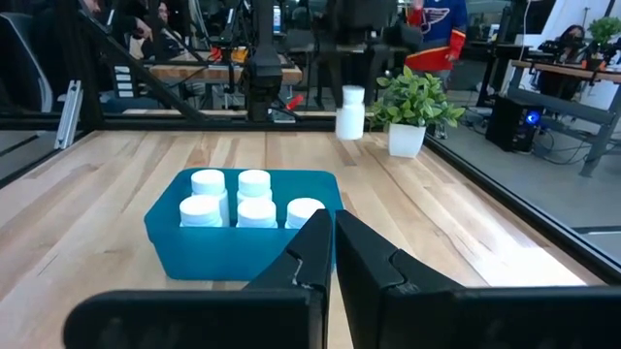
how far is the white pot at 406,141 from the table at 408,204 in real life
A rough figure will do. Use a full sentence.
The real-world distance between the table at 408,204 and the white pot at 406,141 is approximately 0.18 meters.

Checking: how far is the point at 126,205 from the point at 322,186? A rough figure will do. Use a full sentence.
The distance separating the point at 126,205 and the point at 322,186 is roughly 0.27 meters.

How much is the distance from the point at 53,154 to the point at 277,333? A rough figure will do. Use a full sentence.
The actual distance between the point at 53,154 and the point at 277,333 is close to 0.70 meters.

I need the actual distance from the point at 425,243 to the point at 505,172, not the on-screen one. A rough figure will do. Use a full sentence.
The vector from the point at 425,243 to the point at 505,172 has a length of 2.54 meters.

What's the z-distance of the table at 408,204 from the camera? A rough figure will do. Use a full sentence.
By my estimate, the table at 408,204 is 0.46 meters from the camera.

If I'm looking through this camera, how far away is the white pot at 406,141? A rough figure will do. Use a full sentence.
The depth at the white pot at 406,141 is 0.61 meters.

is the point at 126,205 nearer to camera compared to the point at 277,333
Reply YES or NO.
NO.

